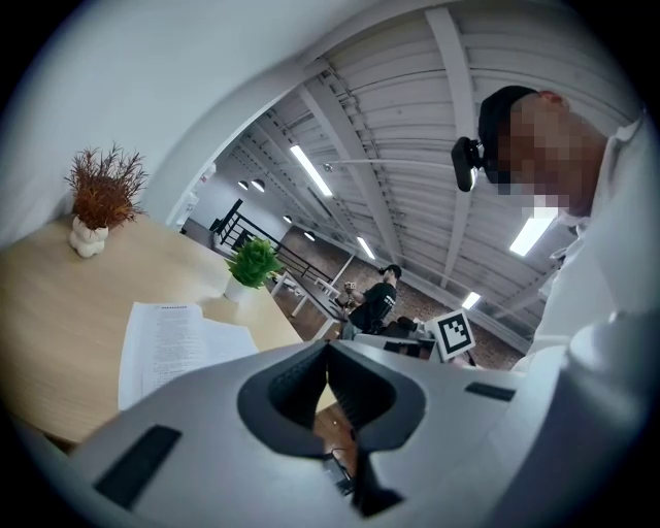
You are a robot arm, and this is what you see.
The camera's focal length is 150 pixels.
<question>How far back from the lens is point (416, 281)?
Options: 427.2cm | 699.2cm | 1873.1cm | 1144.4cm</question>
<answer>427.2cm</answer>
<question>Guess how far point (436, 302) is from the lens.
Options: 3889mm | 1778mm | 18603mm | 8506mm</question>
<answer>3889mm</answer>
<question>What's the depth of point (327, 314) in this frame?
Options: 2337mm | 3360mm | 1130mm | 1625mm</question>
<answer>1625mm</answer>
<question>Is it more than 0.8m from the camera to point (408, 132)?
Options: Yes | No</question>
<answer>Yes</answer>
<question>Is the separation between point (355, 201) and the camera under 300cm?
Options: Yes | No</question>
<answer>No</answer>
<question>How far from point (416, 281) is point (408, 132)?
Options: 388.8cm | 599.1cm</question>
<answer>388.8cm</answer>
